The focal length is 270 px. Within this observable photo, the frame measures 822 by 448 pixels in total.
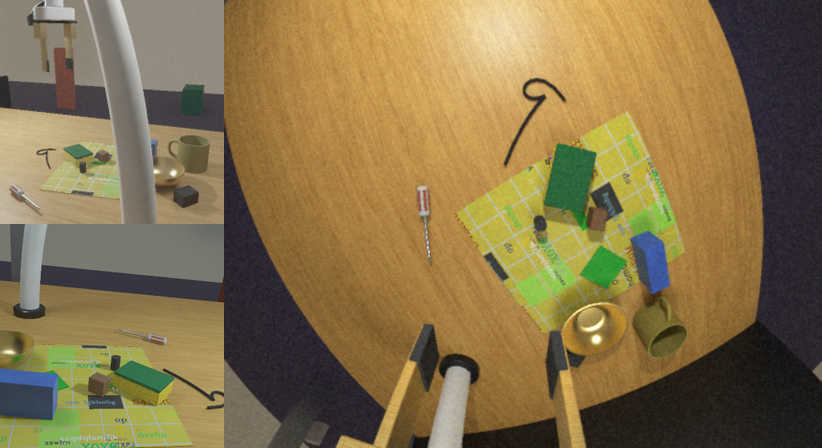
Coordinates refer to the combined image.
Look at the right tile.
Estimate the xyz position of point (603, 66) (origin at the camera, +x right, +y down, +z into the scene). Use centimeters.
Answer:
(12.8, -25.3, 36.2)

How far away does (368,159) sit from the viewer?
0.393 metres

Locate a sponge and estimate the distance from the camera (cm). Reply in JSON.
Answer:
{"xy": [569, 177], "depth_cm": 38.1}

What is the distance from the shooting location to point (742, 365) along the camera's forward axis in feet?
1.505

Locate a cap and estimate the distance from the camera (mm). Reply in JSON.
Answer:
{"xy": [540, 223], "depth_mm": 404}

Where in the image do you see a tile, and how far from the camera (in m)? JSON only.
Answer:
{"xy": [603, 267], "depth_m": 0.459}

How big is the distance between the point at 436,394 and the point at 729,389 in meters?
0.741

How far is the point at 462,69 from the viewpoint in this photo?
359mm

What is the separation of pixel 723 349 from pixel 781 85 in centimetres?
162.8

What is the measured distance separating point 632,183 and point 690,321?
0.382 metres

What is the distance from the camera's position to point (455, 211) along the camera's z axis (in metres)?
0.426

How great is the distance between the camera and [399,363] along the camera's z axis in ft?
1.725

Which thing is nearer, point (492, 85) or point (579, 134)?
point (492, 85)

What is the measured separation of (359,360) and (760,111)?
2.054m

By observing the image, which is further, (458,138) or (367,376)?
(367,376)

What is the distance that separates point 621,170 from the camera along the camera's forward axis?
1.352 feet

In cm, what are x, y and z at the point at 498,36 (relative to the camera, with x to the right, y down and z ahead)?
(-3.7, -29.3, 34.5)

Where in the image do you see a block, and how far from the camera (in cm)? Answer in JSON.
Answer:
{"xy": [596, 219], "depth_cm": 40.3}

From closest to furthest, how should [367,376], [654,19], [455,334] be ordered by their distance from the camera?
1. [654,19]
2. [455,334]
3. [367,376]

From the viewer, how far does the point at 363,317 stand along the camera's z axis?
486mm

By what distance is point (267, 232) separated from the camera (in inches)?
16.61

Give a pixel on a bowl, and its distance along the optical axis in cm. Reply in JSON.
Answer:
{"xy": [595, 328], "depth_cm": 49.7}

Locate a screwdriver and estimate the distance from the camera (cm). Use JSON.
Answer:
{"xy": [424, 211], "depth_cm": 40.4}
